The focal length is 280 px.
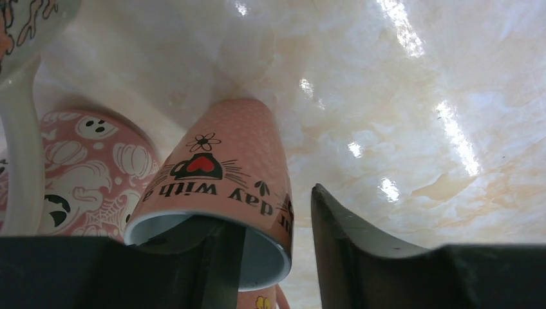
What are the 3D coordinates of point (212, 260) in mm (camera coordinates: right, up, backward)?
(-16, -25, -66)

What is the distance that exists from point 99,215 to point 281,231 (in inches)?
4.16

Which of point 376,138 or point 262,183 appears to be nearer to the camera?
point 262,183

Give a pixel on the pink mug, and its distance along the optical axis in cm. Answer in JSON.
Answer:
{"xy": [222, 154], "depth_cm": 11.5}

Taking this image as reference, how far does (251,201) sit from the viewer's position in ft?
0.335

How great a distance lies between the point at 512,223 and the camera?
226 millimetres

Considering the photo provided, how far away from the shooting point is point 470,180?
0.193 meters

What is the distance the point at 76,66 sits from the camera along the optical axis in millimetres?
157

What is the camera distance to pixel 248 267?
0.445 feet

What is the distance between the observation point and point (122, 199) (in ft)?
0.533

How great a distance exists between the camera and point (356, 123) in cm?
16.7

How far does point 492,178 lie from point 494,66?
9.3cm

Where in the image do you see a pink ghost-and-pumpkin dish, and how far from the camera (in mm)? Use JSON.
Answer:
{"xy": [77, 174], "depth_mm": 147}

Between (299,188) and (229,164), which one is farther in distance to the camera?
(299,188)

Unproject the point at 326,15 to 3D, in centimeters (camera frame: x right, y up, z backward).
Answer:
(2.2, 6.2, -12.4)

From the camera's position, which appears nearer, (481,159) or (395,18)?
(395,18)

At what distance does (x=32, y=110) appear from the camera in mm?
120

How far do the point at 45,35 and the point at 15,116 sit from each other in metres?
0.037

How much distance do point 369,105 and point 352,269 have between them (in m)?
0.113
